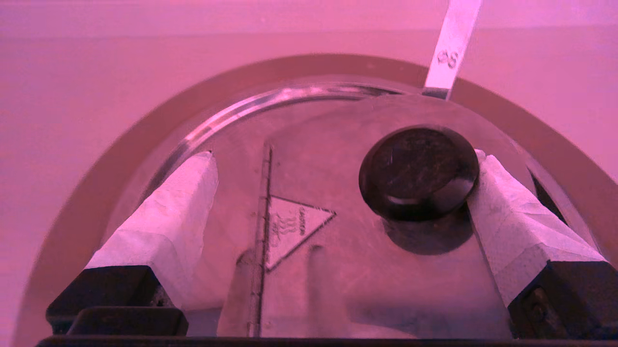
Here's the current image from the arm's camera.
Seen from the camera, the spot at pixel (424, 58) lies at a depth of 27.5 centimetres.
